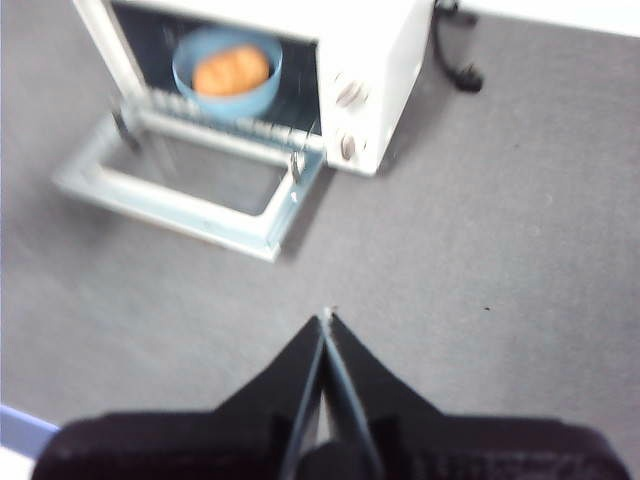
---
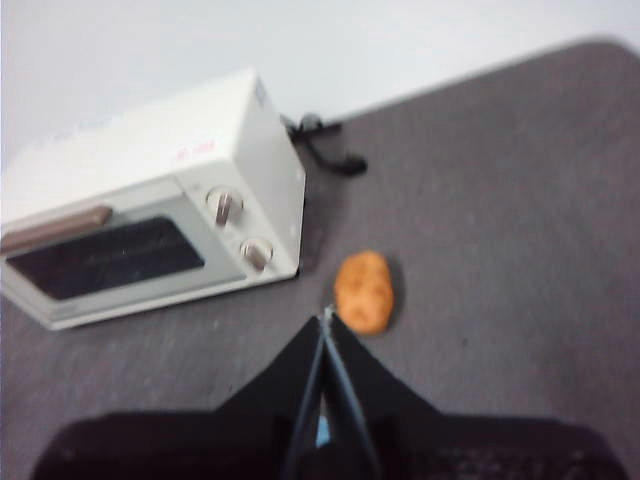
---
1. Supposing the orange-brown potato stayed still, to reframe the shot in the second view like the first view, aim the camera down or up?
down
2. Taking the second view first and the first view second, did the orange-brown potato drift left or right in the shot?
left
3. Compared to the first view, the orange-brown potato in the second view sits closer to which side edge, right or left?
right
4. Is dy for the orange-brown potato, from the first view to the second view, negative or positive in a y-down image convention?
positive
